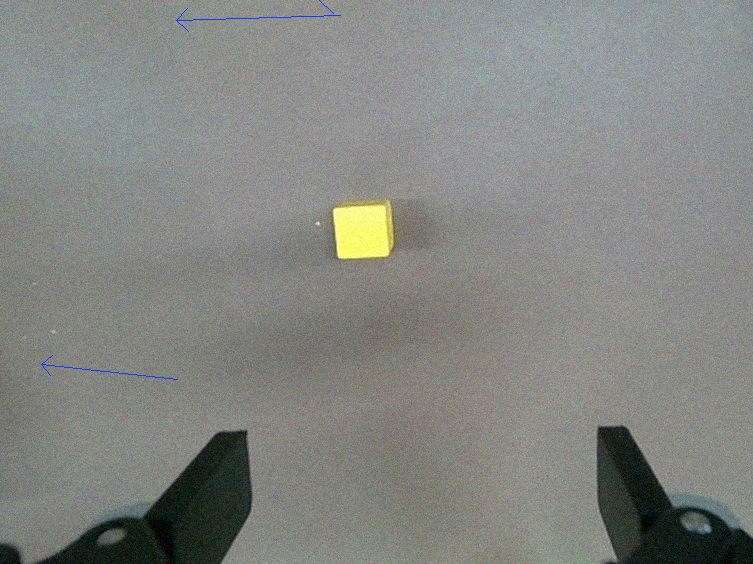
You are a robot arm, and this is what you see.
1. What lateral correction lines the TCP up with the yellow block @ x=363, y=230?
left: 7.8 centimeters
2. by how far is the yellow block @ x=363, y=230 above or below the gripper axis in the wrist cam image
up: 0.9 centimeters
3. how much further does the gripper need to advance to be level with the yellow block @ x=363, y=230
39.3 centimeters
